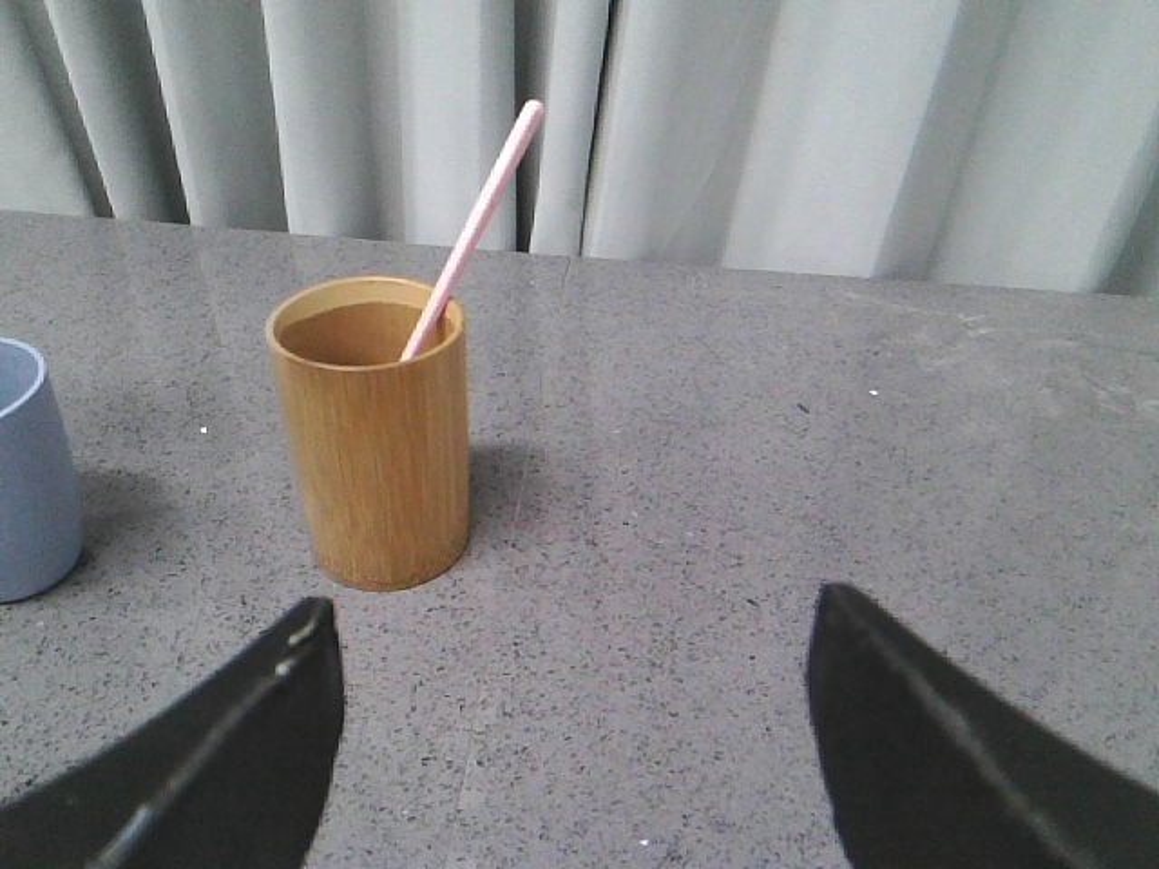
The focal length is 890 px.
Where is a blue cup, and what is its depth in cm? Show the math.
Location: (38, 475)
Edge pixels: (40, 353), (40, 591)
Apparent size = 591 - 353 = 238 px
Real size: about 11.0 cm
Depth = focal length * real size / apparent size = 890 * 11.0 / 238 = 41.1 cm
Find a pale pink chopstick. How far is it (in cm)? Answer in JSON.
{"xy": [529, 118], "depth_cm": 37.8}
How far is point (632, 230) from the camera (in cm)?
71.4
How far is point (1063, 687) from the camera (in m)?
0.400
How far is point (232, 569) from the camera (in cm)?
43.6
